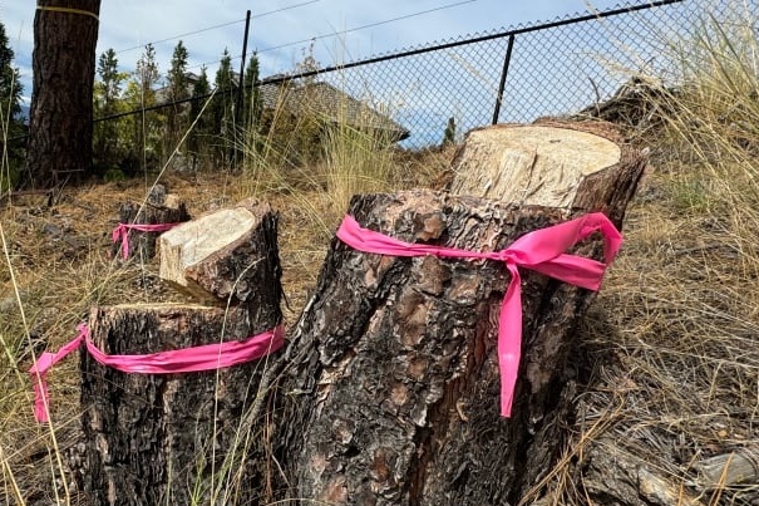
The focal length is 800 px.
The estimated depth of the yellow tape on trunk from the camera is 4.7 m.
